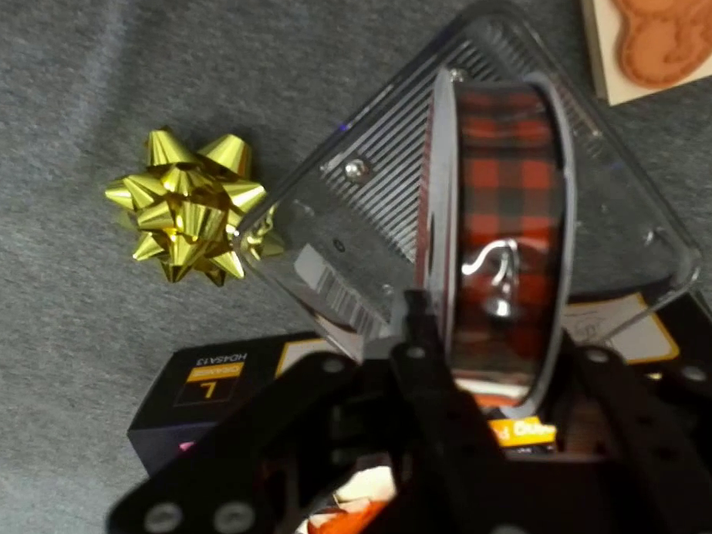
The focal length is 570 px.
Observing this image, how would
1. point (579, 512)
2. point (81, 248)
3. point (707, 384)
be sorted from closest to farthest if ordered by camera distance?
point (579, 512), point (707, 384), point (81, 248)

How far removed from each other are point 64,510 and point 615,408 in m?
0.367

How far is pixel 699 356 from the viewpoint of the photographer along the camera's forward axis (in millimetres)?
204

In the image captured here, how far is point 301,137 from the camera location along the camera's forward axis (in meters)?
0.226

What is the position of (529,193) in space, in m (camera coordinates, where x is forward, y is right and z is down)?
(0.124, 0.039, -0.016)

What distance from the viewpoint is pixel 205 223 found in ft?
0.727

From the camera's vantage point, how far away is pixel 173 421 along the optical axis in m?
0.239

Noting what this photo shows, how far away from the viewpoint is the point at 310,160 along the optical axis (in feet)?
0.734

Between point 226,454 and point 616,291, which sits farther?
point 616,291

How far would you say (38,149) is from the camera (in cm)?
24.1

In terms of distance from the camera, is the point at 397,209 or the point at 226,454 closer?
the point at 226,454

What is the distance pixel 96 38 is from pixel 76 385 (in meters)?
0.181

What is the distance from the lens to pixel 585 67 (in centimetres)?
20.1

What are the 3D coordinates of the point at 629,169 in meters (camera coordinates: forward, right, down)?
(0.217, 0.107, -0.038)

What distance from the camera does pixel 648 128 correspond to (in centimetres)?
21.4

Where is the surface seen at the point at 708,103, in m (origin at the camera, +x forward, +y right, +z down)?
(0.208, 0.132, -0.061)

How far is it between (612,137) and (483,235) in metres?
0.118

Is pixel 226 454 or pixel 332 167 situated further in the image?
pixel 332 167

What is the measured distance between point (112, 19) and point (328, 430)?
178mm

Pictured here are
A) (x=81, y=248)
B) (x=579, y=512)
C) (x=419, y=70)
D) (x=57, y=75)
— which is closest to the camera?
(x=579, y=512)

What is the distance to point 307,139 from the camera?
226mm

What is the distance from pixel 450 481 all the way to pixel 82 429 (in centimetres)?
30.0

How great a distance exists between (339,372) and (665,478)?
6.1cm
